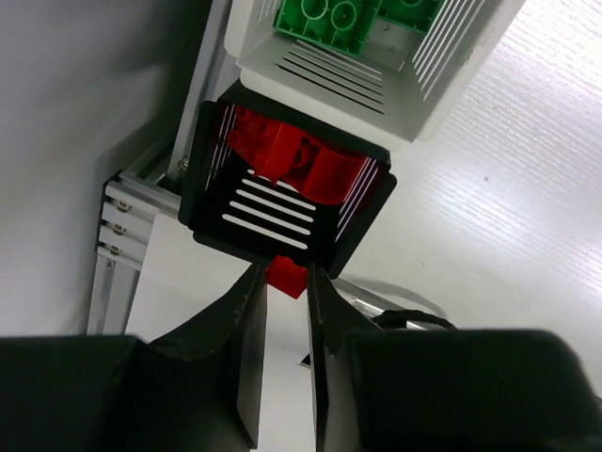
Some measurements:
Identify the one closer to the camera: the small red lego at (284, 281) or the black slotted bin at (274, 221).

small red lego

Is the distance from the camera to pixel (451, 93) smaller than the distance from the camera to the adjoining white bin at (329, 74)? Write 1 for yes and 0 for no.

1

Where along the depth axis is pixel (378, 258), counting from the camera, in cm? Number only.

31.4

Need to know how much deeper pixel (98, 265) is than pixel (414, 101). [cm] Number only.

22.1

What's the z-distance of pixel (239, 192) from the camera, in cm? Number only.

21.9

